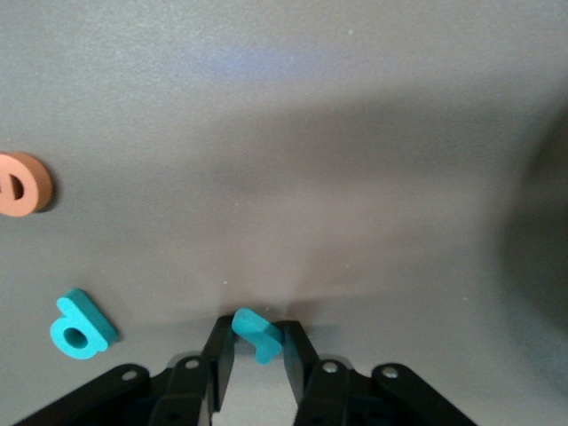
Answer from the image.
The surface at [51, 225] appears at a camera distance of 15 centimeters.
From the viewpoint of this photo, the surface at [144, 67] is 12 centimeters away.
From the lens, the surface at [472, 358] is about 15 centimeters away.
